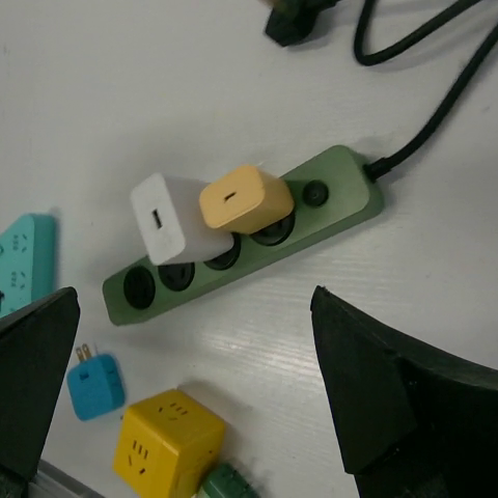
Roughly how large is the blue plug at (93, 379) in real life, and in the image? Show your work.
Real size ≈ 5.6 cm
Edge pixels: (87, 358), (103, 414)
Size in pixels = √((103 - 87)² + (414 - 358)²) = 58 px
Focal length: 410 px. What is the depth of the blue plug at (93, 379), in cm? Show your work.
Distance from the camera = focal length × real size / size in pixels = 410 × 5.6 / 58 = 39.6 cm
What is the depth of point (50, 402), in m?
0.125
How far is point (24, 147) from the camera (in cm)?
51.5
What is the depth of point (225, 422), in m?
0.328
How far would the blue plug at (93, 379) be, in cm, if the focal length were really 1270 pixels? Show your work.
Distance from the camera = focal length × real size / size in pixels = 1270 × 5.6 / 58 = 122.6 cm
